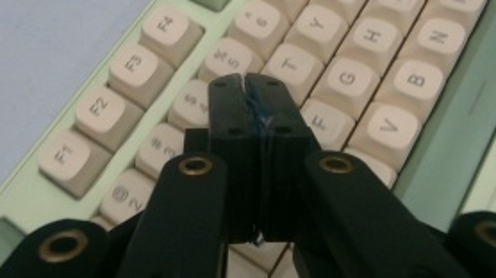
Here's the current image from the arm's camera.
- Which horizontal direction in the frame leads the key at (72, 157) to the green space bar? Answer in JSON.
- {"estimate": "right"}
- What displacement of the keyboard at (411, 18), in camera-frame left/right, up/down and forward/back, would make it coincide with the key at (72, 157)? In meters, please. Use signs: + is right and up and forward. Answer in JSON.
- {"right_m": -0.115, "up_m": -0.048, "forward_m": -0.012}
- Does the width of the key exceed 0.03 meters? Answer in JSON.
- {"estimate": false}
- Vertically in the image, from the green space bar to the keyboard at (411, 18): up or down? Answer in JSON.
- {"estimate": "up"}
